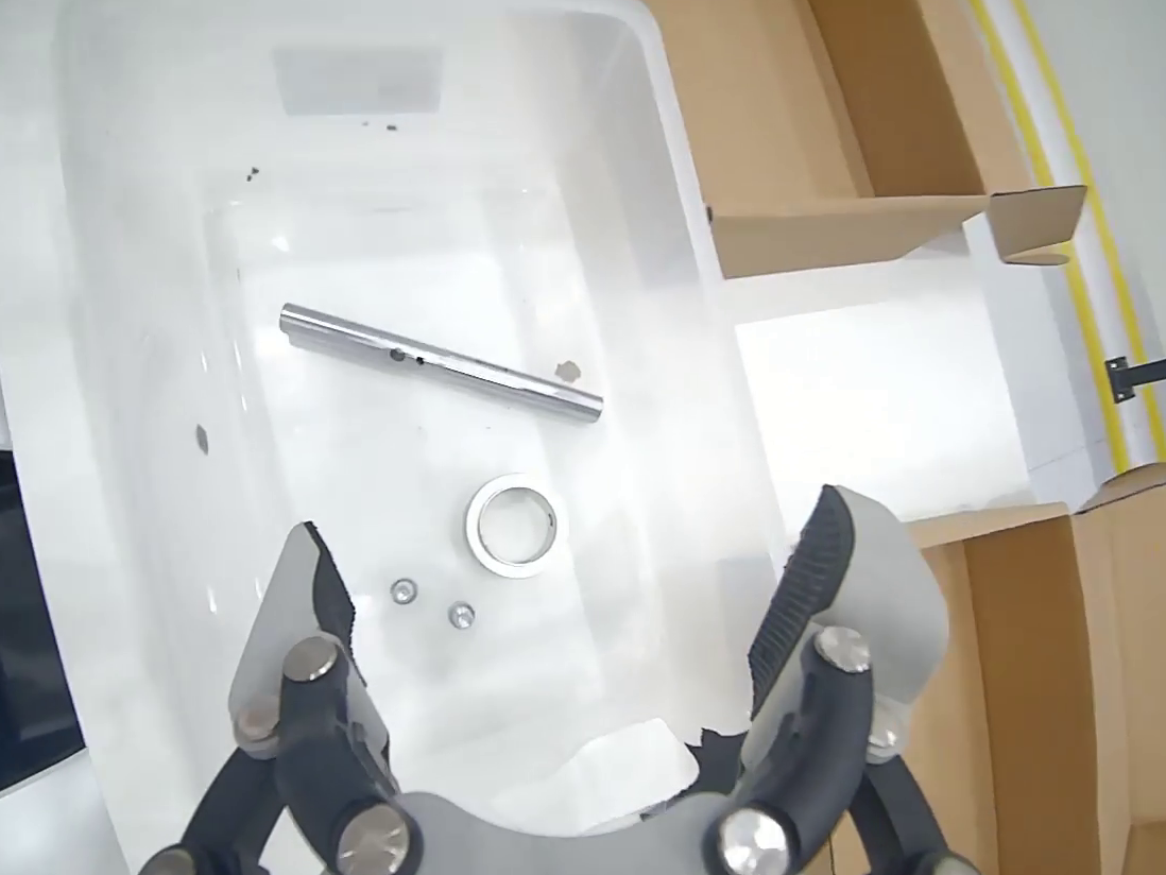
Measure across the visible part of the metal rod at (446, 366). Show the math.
Real span ≈ 15.5 cm
Edges: (279, 319), (601, 411)
Span in the image = √((601 - 279)² + (411 - 319)²) = 335 px
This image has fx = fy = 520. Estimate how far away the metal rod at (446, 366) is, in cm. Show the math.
Distance from the camera = focal length · real span / span in the image = 520 · 15.5 / 335 = 24.1 cm
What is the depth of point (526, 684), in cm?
25.1
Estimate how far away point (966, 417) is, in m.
0.38
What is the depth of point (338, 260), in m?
0.24
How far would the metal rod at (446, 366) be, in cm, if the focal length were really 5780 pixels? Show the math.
Distance from the camera = focal length · real span / span in the image = 5780 · 15.5 / 335 = 267.4 cm
